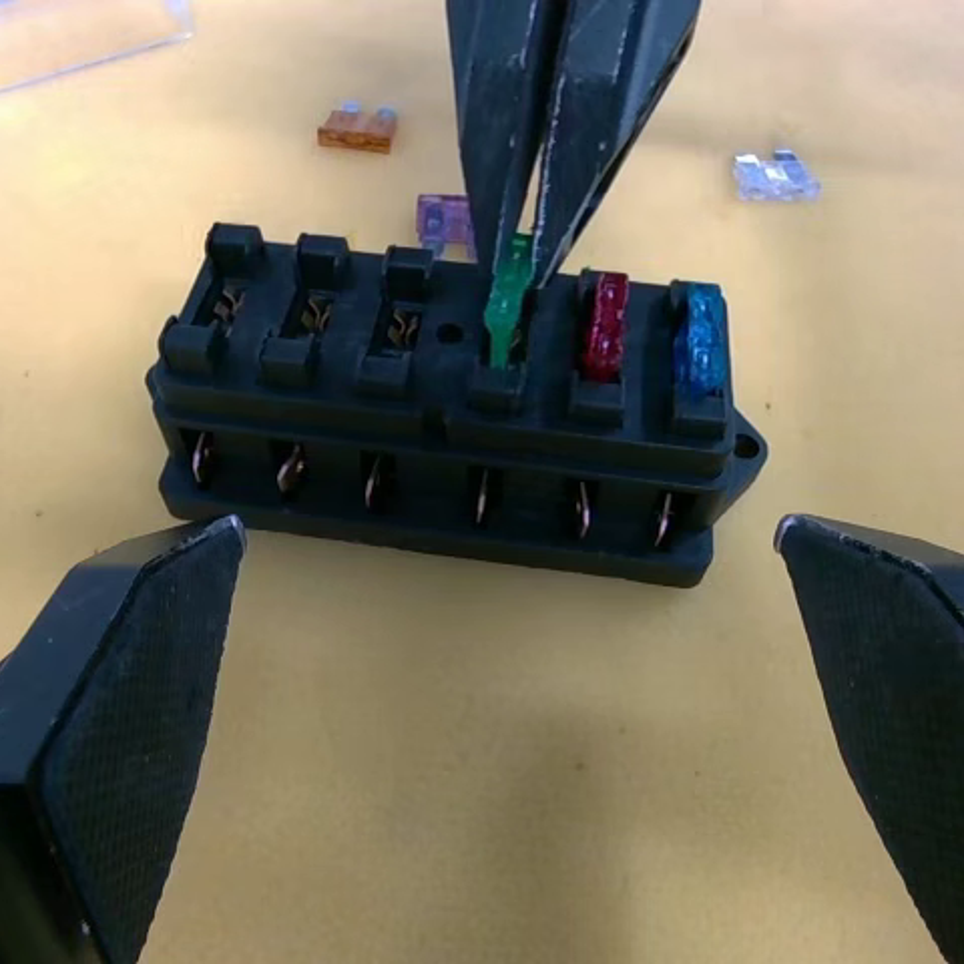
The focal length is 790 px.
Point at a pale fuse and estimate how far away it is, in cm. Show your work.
Position in the image: (774, 175)
Endpoints: (734, 175), (812, 175)
Size in pixels = 812 - 734 = 78 px
True size ≈ 2.1 cm
Distance = focal length · true size / size in pixels = 790 · 2.1 / 78 = 21.3 cm
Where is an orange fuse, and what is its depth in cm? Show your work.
Position in the image: (360, 129)
Endpoints: (322, 124), (394, 132)
Size in pixels = √((394 - 322)² + (132 - 124)²) = 72 px
True size ≈ 2.0 cm
Distance = focal length · true size / size in pixels = 790 · 2.0 / 72 = 21.9 cm
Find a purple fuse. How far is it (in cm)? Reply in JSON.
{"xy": [444, 217], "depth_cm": 19.4}
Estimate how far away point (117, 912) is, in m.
0.065
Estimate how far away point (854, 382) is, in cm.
16.9
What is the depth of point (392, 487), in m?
0.144
